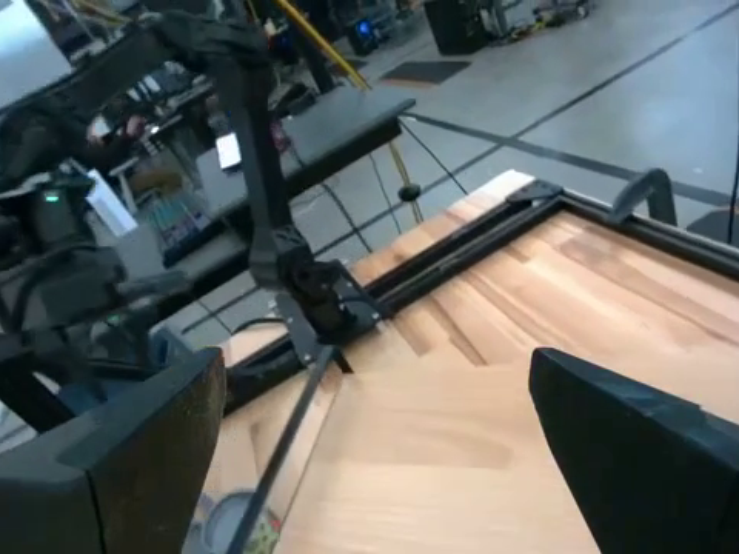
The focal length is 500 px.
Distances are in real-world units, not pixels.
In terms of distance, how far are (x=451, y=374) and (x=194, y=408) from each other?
11.52 inches

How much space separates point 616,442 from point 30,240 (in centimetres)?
47.9

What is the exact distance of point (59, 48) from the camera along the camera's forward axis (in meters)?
4.44

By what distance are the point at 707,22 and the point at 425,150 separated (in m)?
1.84

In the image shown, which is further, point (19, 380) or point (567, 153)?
point (567, 153)

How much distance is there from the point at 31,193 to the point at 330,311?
373 millimetres

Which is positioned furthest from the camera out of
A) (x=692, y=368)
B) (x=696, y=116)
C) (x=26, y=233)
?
(x=696, y=116)

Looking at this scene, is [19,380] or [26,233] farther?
[19,380]

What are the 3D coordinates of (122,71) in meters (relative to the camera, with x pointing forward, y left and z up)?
(0.468, 0.240, 0.200)

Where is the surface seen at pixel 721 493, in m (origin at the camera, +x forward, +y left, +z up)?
(0.064, -0.044, -0.027)

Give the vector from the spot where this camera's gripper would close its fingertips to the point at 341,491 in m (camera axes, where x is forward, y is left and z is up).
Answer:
(0.214, 0.022, -0.121)

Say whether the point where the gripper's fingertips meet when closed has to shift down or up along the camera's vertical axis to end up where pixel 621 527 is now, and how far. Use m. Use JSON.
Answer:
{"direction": "down", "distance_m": 0.021}

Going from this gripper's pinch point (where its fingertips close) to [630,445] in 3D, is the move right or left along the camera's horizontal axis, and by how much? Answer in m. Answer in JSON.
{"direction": "right", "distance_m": 0.037}

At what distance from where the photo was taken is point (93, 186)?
460mm

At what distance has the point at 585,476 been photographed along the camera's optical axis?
0.299ft

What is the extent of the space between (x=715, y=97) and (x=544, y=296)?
2.49 m

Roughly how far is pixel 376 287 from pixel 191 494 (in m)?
0.66

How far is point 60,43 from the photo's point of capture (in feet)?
14.56

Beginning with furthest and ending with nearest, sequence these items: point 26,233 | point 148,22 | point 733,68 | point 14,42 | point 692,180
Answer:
point 14,42 > point 733,68 > point 692,180 > point 148,22 > point 26,233

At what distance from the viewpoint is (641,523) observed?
0.08 meters

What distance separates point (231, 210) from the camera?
96.9cm

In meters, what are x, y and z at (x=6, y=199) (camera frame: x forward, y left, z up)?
(0.401, 0.307, 0.066)

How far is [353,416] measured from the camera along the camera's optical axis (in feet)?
1.21

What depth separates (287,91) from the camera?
1382mm

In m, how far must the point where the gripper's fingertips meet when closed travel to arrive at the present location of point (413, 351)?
0.52

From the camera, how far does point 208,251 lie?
3.338 ft
